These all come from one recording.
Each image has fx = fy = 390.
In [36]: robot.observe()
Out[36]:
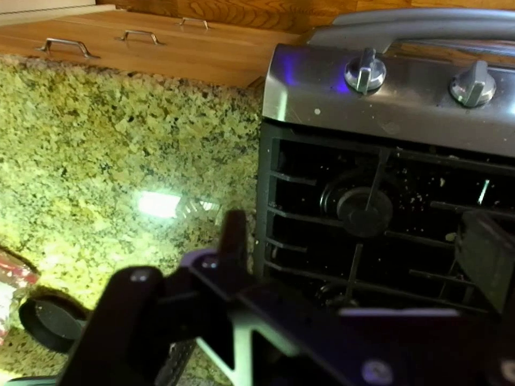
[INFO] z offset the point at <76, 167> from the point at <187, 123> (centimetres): 9.8
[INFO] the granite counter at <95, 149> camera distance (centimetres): 65.3
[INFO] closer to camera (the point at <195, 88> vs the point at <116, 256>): point at <195, 88>
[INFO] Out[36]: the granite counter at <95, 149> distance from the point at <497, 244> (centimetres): 63.2
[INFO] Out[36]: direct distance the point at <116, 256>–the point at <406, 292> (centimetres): 52.2
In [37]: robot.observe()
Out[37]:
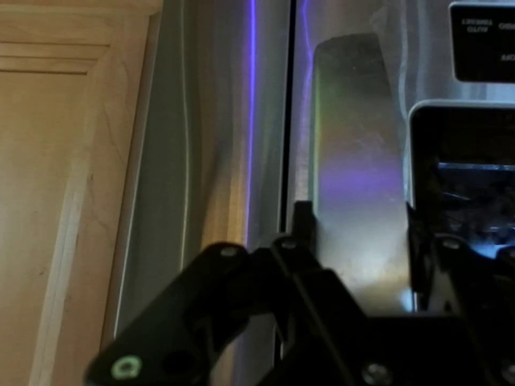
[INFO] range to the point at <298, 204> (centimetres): 16.0
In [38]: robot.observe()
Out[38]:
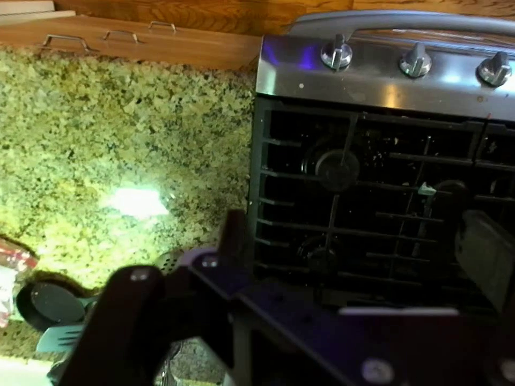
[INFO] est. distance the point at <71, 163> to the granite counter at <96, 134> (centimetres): 8.6
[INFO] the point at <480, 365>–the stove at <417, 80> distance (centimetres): 61.0
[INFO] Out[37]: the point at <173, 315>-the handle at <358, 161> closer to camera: point at <173, 315>
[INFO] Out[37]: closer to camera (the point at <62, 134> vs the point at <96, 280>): point at <96, 280>
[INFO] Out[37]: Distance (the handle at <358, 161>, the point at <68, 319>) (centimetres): 21.7
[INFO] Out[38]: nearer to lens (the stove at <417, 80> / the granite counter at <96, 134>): stove
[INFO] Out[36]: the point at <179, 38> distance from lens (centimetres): 96.6
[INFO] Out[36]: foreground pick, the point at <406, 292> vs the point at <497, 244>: point at <497, 244>
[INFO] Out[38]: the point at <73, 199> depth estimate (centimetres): 81.8
